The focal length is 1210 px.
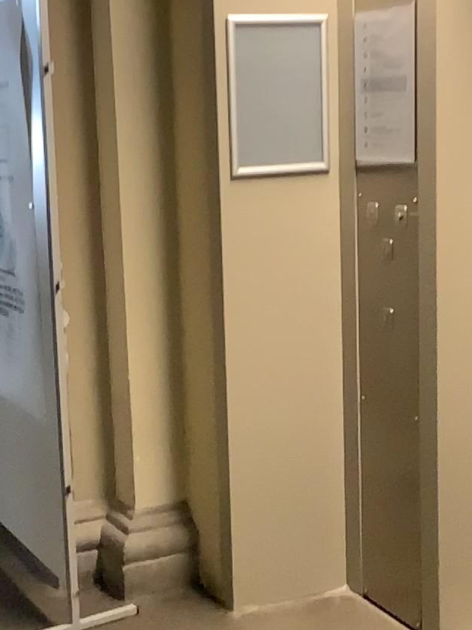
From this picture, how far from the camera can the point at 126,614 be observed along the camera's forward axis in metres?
3.70

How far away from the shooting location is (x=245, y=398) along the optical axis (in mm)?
3619

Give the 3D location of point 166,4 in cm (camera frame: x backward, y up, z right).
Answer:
(-371, 95, -21)

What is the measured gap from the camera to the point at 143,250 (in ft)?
12.7

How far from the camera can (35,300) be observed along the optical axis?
3.83 m

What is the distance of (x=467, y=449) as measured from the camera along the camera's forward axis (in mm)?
3346

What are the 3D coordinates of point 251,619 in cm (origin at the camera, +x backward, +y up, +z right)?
(-366, -92, 5)

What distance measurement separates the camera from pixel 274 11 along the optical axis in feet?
11.5

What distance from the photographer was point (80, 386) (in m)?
3.93

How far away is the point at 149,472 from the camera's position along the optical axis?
3.97 metres

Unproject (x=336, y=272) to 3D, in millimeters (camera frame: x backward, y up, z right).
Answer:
(-3696, 128, 307)

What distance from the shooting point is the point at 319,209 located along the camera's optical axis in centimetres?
366
